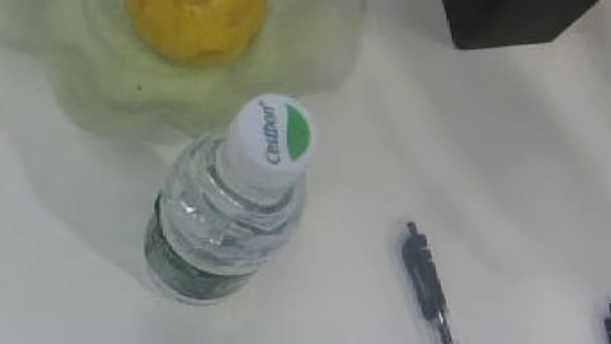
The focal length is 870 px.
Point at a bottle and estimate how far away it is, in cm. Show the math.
Position in the image: (231, 203)
Opposite edges: (185, 149), (281, 246)
Apparent span = √((281 - 185)² + (246 - 149)²) = 136 px
Real span ≈ 5.7 cm
Distance from the camera = focal length · real span / apparent span = 870 · 5.7 / 136 = 36.5 cm
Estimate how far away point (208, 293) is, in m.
0.44
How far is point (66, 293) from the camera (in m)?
0.45
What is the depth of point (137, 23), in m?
0.47
